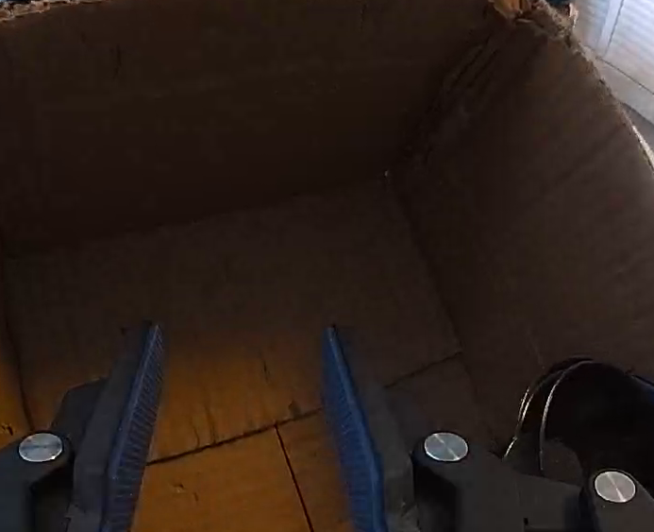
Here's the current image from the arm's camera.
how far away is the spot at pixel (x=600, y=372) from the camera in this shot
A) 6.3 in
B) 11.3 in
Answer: A
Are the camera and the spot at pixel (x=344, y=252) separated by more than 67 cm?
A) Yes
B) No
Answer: B
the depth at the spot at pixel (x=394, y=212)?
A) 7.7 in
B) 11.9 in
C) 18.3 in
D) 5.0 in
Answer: B
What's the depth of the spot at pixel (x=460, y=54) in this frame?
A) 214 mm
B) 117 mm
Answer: A
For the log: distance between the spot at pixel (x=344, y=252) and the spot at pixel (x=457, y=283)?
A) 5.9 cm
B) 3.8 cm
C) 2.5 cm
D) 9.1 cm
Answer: A
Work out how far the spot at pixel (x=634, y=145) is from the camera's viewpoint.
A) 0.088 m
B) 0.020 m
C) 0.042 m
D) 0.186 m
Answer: D
